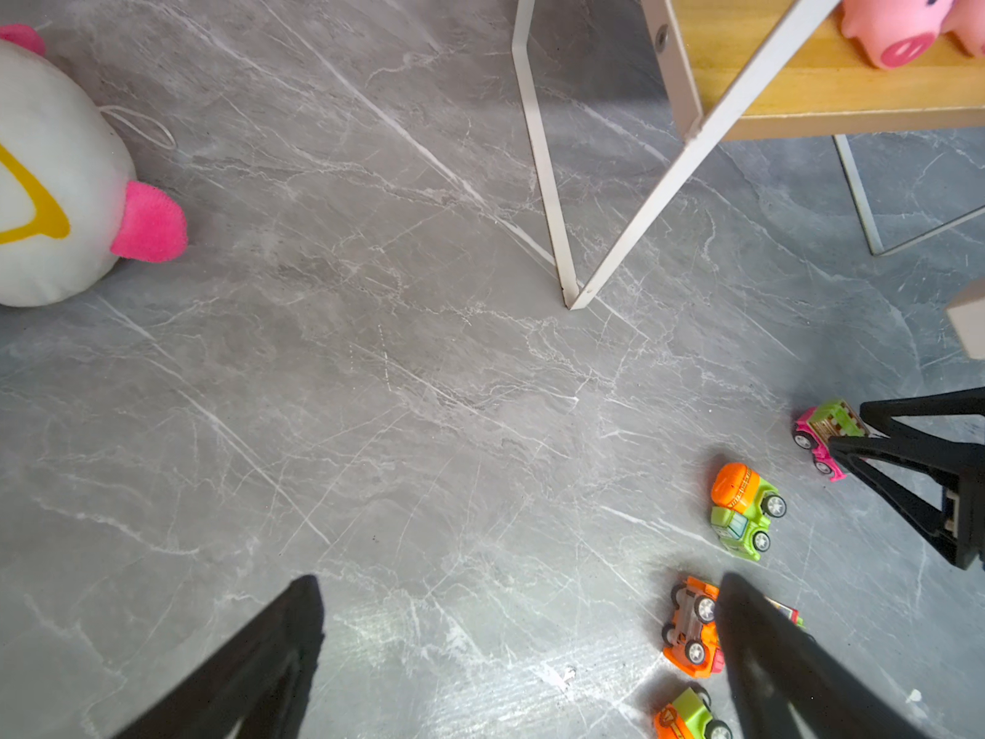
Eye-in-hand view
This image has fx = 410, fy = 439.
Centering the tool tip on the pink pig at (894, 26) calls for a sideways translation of 13 cm right.
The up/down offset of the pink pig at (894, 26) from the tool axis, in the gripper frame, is 12 cm up.
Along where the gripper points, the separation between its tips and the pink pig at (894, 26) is 11 cm.
